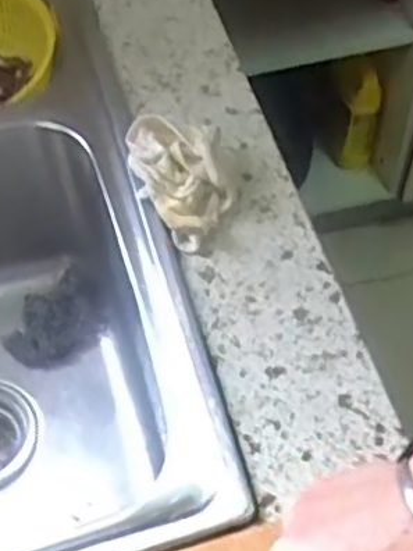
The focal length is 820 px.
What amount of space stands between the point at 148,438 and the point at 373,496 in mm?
373

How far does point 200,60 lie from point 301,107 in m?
0.708

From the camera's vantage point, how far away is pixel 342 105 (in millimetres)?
1392

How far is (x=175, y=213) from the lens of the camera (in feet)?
2.009

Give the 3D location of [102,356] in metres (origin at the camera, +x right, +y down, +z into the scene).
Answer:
(-0.099, 0.079, 0.795)

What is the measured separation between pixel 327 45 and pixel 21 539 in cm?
87.6

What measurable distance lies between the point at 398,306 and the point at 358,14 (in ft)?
1.609

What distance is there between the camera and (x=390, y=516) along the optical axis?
364 mm

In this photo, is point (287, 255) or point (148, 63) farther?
point (148, 63)

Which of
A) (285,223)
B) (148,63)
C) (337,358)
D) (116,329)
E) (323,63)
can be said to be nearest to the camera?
(337,358)

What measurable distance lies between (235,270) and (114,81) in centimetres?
21.6

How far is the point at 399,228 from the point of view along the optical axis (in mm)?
1599

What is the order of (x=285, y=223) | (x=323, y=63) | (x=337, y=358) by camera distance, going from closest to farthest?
(x=337, y=358)
(x=285, y=223)
(x=323, y=63)

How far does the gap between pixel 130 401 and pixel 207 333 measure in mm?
205

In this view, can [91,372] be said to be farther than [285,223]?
Yes

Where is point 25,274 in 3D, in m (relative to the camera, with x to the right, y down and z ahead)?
(-0.179, 0.000, 0.836)

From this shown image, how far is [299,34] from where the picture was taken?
1.270 meters

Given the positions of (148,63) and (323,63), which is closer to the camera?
(148,63)

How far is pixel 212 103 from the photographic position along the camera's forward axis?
0.700 meters

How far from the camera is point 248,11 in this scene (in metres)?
1.254

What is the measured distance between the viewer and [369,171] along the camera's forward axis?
4.935 feet

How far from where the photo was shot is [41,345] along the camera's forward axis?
0.799 meters

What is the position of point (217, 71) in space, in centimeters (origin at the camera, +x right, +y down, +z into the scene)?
(1.0, -17.5, 71.7)
